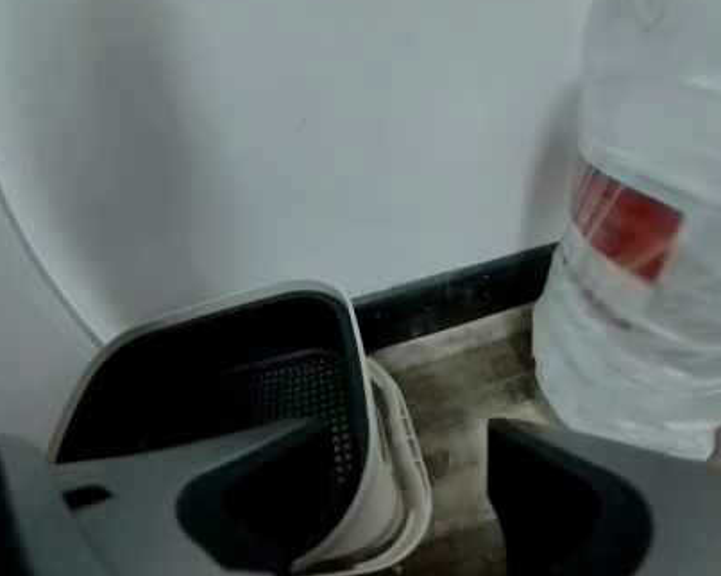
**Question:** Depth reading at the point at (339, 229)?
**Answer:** about 279 mm

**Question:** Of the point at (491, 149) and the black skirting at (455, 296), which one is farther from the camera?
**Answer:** the black skirting at (455, 296)

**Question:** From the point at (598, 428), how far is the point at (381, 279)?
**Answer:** about 285 mm

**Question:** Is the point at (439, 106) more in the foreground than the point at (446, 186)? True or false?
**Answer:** true

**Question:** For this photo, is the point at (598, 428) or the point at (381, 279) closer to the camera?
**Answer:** the point at (598, 428)

